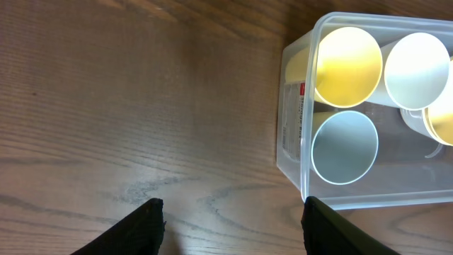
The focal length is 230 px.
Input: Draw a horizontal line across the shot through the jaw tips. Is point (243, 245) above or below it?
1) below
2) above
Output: 1) below
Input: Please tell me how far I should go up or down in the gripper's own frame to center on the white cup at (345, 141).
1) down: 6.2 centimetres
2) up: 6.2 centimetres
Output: 1) down: 6.2 centimetres
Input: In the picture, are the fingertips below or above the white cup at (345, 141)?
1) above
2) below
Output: 2) below
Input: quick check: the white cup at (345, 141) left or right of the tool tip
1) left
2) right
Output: 2) right
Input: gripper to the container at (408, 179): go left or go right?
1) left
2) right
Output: 2) right
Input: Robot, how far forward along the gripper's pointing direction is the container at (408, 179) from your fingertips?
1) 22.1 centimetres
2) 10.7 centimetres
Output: 1) 22.1 centimetres
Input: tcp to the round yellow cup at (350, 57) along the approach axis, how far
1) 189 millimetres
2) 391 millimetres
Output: 1) 189 millimetres
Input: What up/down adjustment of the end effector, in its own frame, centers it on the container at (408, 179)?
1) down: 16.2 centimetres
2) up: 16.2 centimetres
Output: 1) down: 16.2 centimetres
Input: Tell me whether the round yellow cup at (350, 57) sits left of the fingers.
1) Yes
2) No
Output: 2) No
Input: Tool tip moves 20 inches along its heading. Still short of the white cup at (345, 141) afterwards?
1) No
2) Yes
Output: 1) No
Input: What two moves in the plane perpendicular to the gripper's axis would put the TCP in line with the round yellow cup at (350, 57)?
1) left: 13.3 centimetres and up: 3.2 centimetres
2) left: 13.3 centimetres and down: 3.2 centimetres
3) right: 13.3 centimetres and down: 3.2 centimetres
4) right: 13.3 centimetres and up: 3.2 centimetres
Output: 4) right: 13.3 centimetres and up: 3.2 centimetres
